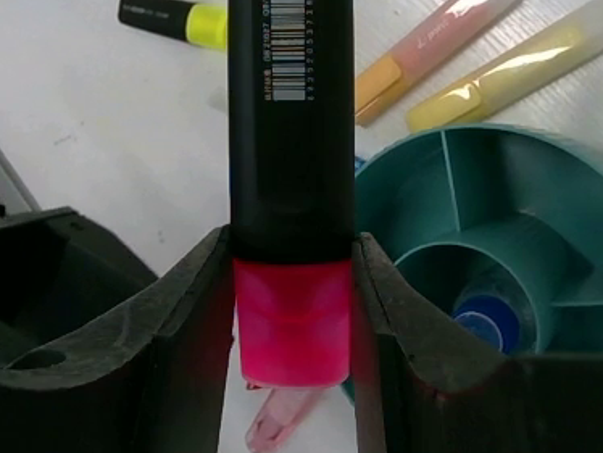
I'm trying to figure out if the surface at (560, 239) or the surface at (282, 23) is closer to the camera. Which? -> the surface at (282, 23)
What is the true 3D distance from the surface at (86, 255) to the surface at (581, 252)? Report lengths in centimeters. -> approximately 22.0 centimeters
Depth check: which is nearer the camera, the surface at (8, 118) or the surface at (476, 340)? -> the surface at (476, 340)
